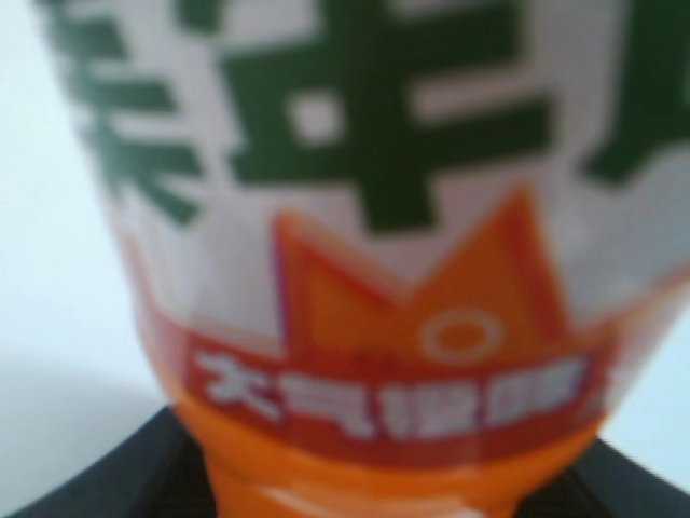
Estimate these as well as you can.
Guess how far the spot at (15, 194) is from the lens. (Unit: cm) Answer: I'd say 23.4 cm.
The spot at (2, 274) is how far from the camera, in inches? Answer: Maybe 8.1 in.
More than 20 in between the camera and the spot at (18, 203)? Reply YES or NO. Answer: NO.
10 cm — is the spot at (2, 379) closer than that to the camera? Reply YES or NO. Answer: NO.
